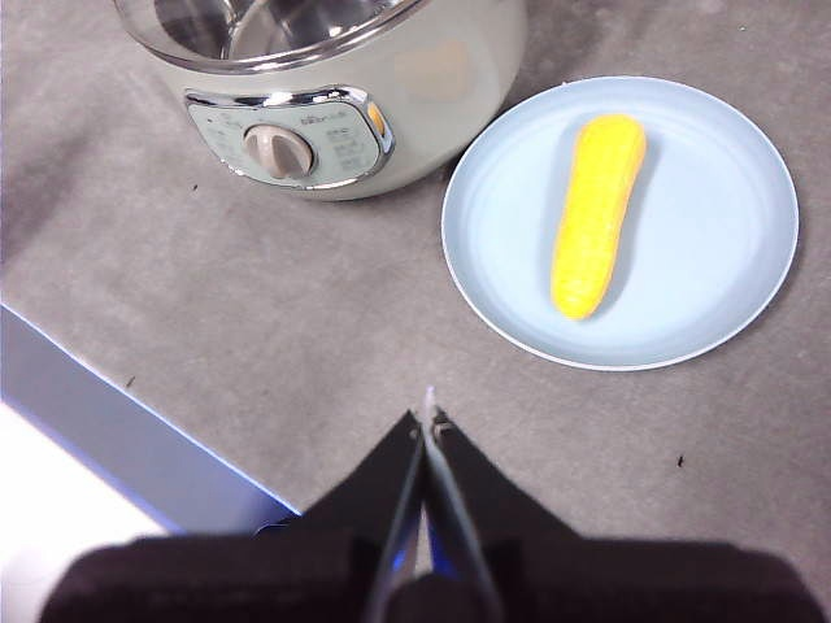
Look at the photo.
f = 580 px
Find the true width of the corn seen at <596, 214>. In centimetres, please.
Looks like 3.4 cm.
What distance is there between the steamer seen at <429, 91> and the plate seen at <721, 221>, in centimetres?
My estimate is 19.0 cm.
